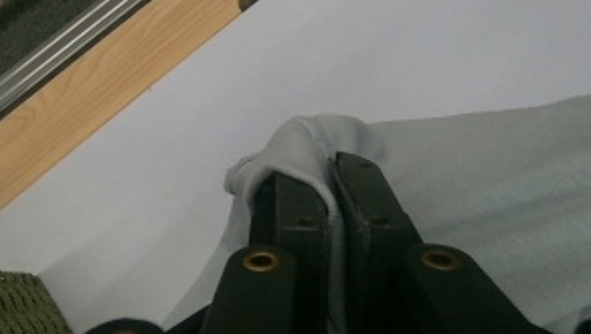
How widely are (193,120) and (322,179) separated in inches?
12.25

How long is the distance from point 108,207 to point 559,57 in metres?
0.404

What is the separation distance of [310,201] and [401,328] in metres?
0.029

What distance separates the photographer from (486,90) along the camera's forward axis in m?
0.371

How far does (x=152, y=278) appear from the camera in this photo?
0.359 metres

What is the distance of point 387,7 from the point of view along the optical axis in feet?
1.310

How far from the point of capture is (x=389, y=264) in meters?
0.078

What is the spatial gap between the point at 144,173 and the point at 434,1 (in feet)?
0.982

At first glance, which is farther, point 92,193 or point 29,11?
point 29,11

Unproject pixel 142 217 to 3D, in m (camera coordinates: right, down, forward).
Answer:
(-0.132, 0.043, 0.373)

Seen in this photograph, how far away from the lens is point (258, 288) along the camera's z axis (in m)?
0.065

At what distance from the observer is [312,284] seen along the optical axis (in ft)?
0.261

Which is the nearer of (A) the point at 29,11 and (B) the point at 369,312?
(B) the point at 369,312

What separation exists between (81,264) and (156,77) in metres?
0.187

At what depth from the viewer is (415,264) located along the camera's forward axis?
70mm

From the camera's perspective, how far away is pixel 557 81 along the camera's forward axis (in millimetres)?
366

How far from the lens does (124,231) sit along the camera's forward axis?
1.218 ft

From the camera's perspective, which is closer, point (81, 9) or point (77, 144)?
point (77, 144)

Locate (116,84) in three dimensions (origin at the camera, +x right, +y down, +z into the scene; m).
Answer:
(-0.179, -0.083, 0.430)

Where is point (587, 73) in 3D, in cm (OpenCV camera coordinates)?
(23.8, -7.6, 36.5)

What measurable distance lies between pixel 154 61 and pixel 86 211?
160mm

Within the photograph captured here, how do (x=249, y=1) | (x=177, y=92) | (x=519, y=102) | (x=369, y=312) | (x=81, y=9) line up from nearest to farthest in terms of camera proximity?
(x=369, y=312) → (x=519, y=102) → (x=177, y=92) → (x=249, y=1) → (x=81, y=9)

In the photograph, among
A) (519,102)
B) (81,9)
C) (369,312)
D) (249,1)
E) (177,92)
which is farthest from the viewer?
(81,9)
